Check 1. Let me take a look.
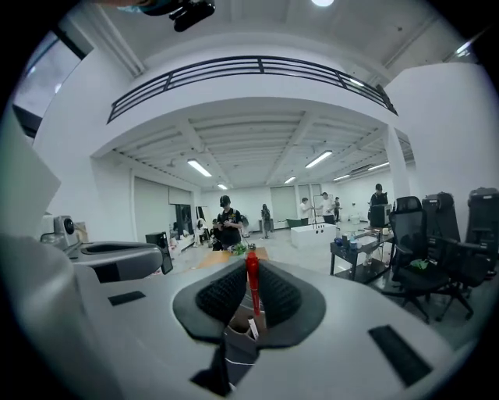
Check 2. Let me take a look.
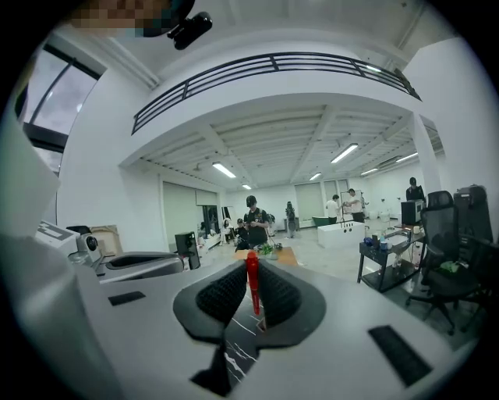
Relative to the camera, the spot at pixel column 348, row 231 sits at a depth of 2.96 metres.
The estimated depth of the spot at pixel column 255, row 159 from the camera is 3.26 metres.
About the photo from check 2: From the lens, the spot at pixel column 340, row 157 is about 2.62 metres away.
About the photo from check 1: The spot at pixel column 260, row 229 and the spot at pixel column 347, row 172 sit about 4.60 metres from each other.
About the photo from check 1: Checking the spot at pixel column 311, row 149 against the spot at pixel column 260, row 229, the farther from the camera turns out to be the spot at pixel column 260, row 229.
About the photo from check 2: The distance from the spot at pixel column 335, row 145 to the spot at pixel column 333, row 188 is 2.63 metres.
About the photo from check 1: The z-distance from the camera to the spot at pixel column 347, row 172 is 4.29 metres.
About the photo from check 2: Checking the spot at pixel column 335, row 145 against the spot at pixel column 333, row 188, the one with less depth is the spot at pixel column 335, row 145.
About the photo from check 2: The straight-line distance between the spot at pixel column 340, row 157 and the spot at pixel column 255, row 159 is 2.33 metres.
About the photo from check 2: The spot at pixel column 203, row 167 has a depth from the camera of 3.33 metres.
